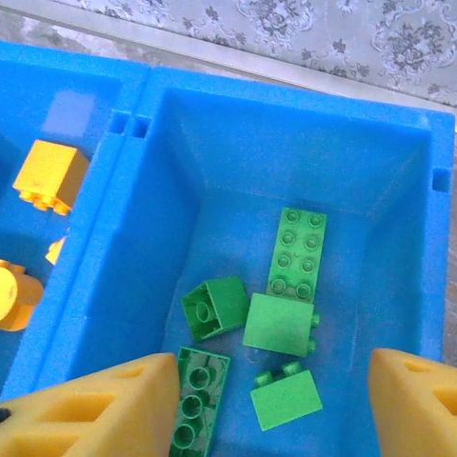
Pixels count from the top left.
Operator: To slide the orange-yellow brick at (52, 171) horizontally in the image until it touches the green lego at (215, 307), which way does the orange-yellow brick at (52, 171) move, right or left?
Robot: right
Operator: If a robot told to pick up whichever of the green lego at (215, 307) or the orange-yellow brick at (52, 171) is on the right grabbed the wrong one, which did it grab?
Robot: the orange-yellow brick
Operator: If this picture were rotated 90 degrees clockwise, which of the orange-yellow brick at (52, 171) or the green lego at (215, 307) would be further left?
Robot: the green lego
